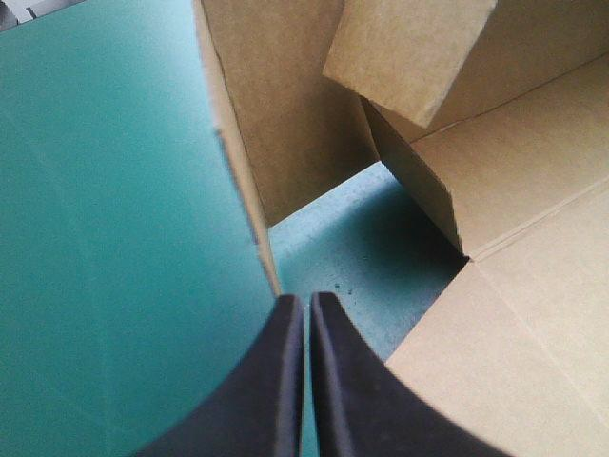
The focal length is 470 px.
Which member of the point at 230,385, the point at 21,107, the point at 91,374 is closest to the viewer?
the point at 230,385

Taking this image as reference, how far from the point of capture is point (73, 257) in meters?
0.387

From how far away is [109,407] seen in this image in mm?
324

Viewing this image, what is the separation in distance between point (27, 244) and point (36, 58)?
236mm

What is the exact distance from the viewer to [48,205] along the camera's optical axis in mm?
418

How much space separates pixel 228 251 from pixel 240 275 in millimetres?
23

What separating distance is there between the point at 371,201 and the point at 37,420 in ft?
0.931

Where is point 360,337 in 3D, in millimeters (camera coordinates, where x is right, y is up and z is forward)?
(11, -25, 91)

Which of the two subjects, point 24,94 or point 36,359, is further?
point 24,94

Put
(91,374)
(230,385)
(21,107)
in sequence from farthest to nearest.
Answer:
(21,107), (91,374), (230,385)

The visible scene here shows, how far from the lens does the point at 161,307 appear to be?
0.356m

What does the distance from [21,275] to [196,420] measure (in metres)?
0.383

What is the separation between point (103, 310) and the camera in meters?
0.361

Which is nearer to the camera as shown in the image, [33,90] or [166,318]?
[166,318]

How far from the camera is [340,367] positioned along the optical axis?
8.2 cm

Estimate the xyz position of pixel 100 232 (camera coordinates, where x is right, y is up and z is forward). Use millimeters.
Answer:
(-168, -23, 397)

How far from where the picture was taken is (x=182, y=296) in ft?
1.178

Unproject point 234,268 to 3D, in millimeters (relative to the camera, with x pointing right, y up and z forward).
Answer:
(-51, -49, 366)

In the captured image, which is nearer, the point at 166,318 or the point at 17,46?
the point at 166,318

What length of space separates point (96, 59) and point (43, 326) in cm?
28.9

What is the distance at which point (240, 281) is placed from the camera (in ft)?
1.180

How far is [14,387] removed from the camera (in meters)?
0.339
